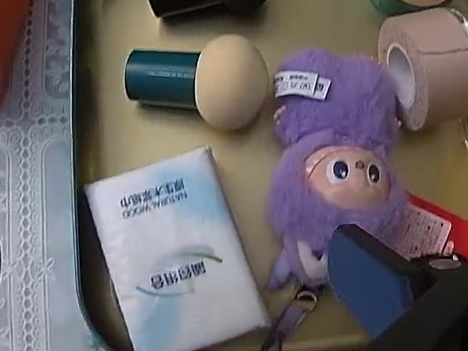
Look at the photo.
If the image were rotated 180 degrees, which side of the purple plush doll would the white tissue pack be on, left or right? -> right
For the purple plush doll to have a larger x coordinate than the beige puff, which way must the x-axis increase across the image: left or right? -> right
